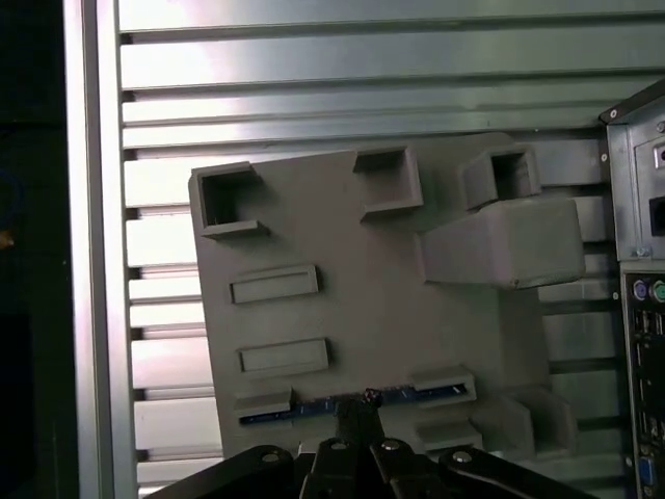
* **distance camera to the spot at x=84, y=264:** 27 cm
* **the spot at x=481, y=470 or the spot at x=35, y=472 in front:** the spot at x=481, y=470
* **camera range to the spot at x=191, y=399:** 27 cm
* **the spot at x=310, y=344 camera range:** 25 cm
